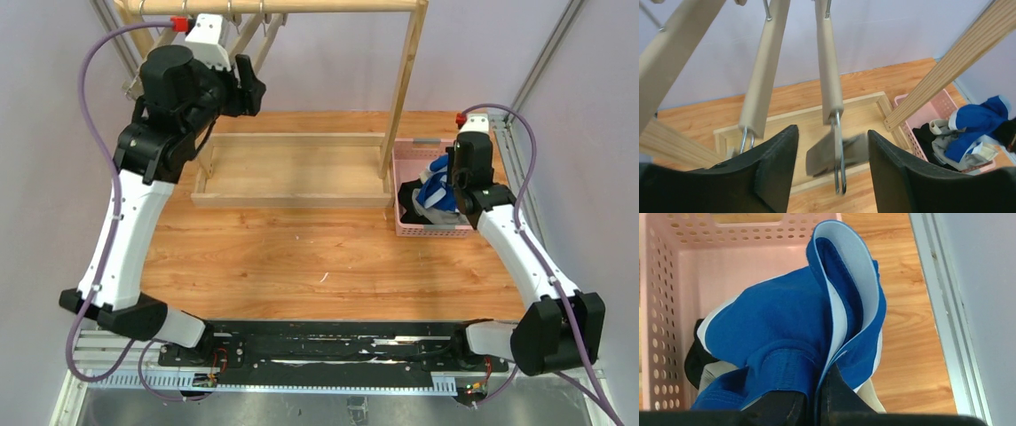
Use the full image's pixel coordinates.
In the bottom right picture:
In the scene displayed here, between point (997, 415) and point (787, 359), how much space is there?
0.445 meters

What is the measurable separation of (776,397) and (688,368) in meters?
0.227

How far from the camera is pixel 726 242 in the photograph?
1.167 ft

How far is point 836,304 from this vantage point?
12.8cm

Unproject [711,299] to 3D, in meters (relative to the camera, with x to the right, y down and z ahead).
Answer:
(-0.148, -0.026, 0.348)

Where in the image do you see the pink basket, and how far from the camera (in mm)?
[648, 273], 267 mm

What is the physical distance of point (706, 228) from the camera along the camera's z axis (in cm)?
32.4

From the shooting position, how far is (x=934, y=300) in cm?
43.1

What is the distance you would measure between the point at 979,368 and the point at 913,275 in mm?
199

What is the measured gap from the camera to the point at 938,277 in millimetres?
447

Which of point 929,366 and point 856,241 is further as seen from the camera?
point 929,366

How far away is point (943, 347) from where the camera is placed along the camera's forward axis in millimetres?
402

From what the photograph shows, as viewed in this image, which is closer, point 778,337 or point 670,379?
point 778,337

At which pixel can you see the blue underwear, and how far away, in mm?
[778,330], 136 mm

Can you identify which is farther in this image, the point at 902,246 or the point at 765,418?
the point at 902,246

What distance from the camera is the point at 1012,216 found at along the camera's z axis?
1.207 ft

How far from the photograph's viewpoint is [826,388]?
97mm

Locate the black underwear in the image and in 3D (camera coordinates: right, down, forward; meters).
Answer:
(693, 358), at (-0.139, 0.041, 0.281)

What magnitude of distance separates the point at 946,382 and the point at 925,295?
0.130 m

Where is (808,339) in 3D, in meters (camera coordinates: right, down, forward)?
(-0.009, 0.010, 0.127)
